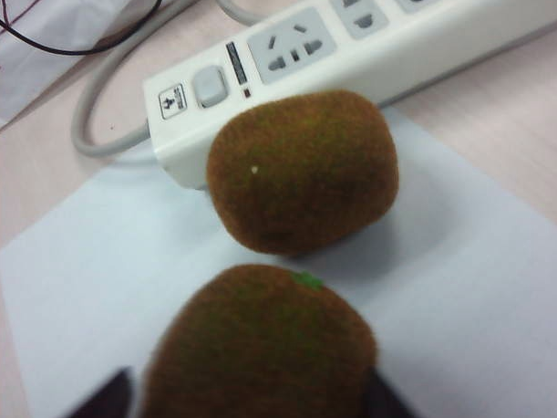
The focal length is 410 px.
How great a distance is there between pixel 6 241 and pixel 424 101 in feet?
0.78

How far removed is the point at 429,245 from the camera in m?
0.16

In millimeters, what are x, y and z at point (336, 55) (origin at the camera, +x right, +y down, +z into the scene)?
(24, -63, 170)

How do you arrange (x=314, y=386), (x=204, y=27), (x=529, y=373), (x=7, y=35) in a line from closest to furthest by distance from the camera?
(x=314, y=386) → (x=529, y=373) → (x=204, y=27) → (x=7, y=35)

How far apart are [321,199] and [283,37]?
0.294ft

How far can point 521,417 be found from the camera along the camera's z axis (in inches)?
4.85

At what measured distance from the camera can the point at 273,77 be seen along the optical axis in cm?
17.7

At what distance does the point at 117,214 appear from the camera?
221 mm

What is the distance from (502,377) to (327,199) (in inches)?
3.09

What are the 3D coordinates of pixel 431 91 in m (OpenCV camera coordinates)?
(0.070, -0.054, 0.189)

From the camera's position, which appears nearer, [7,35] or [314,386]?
[314,386]

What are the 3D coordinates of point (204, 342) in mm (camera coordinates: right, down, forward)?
(-16, 29, 92)

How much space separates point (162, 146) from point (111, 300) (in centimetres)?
7.7

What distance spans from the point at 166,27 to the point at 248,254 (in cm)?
18.9

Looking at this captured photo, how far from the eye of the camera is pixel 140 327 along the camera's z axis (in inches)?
7.24

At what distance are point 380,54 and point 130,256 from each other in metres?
0.15

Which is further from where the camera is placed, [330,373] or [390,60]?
[390,60]

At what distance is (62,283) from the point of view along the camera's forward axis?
21.2cm

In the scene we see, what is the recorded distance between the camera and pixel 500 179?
0.523ft

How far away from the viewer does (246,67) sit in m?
0.19

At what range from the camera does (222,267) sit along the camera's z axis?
0.18 metres

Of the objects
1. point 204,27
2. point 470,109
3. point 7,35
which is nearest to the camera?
point 470,109
